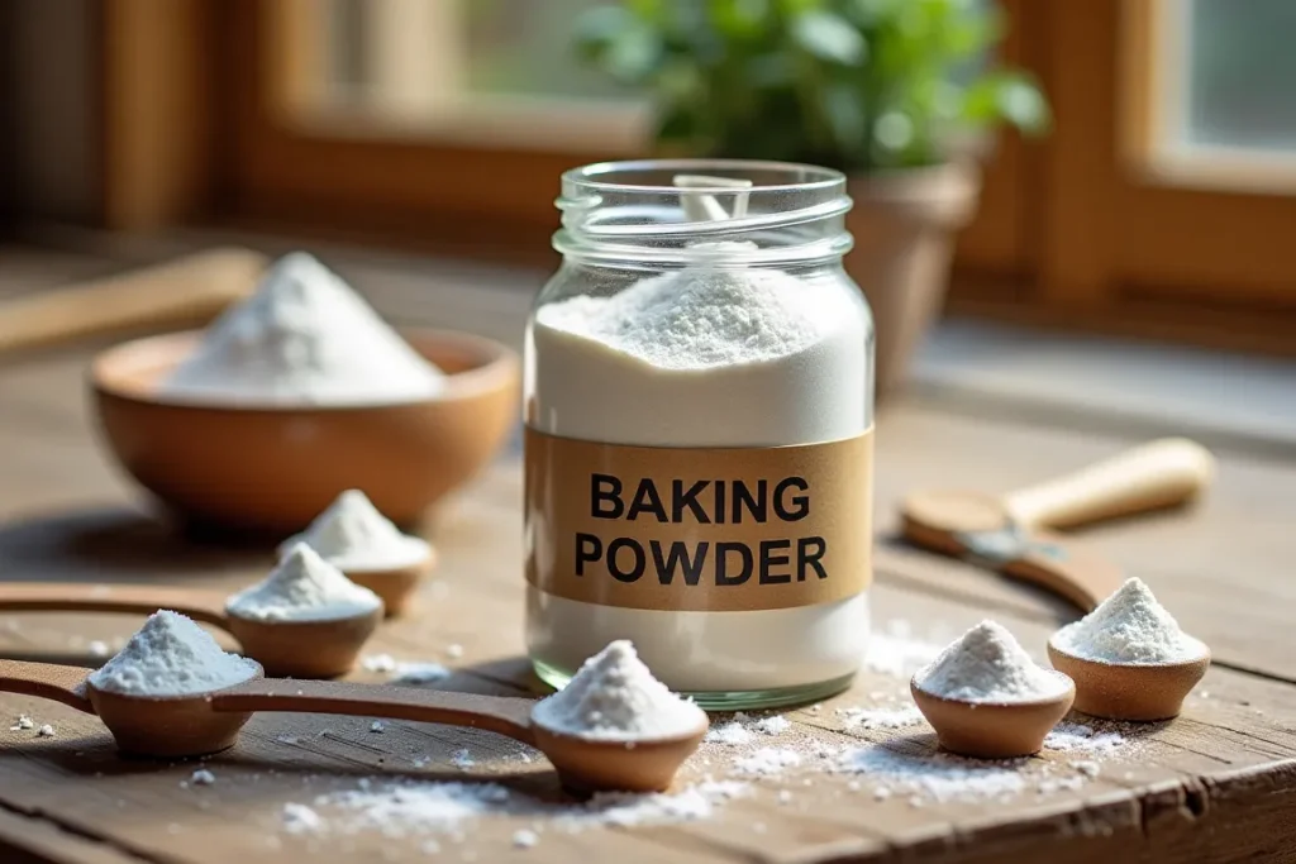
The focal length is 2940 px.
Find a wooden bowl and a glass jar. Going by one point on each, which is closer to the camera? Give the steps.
Wooden bowl: pixel (305, 439), depth ≈ 86.7 cm
Glass jar: pixel (700, 432), depth ≈ 71.0 cm
Comparison: 71.0 < 86.7
Closer to the camera: glass jar
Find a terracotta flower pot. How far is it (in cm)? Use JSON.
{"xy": [906, 253], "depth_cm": 105.5}
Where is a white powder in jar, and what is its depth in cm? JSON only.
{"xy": [706, 399], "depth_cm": 70.9}
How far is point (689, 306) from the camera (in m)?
0.718
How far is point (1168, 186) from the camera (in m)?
1.179
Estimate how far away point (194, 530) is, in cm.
90.5
